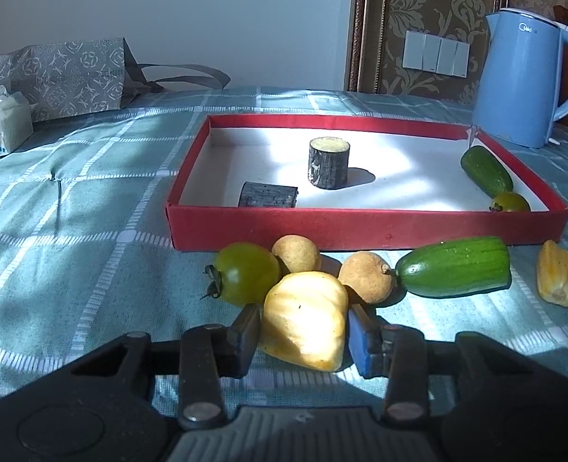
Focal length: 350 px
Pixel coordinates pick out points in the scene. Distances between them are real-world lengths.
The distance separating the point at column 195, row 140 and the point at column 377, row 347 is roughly 24.2 centimeters.
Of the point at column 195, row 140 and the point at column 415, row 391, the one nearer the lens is the point at column 415, row 391.
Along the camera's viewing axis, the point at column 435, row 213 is 20.3 centimeters out.
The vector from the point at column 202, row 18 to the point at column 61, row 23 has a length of 36.7 centimeters.
